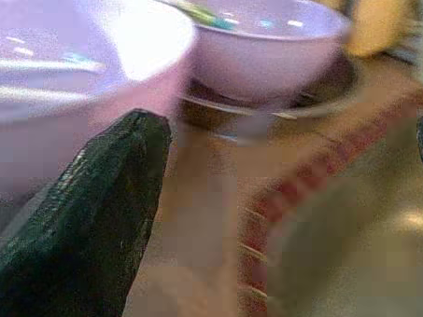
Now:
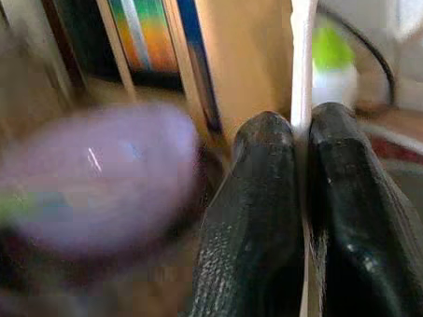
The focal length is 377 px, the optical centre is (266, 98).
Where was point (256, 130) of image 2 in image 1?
on the gripper
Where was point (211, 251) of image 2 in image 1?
on the gripper
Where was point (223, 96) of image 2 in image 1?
[365, 0]
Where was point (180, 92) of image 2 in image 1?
out of view
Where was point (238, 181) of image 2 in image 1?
on the gripper
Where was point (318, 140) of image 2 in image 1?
on the gripper
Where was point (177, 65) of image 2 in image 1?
out of view
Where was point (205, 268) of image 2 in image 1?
on the gripper
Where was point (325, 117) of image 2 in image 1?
on the gripper
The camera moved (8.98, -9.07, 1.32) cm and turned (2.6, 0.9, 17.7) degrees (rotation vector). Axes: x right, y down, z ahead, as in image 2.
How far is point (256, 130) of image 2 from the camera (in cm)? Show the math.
Same point in image 1: it moves with the camera, so can't triangulate
Depth by eye ≈ 8.0 cm
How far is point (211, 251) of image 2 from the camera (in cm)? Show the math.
Same point in image 1: it moves with the camera, so can't triangulate
Depth by eye ≈ 5.7 cm
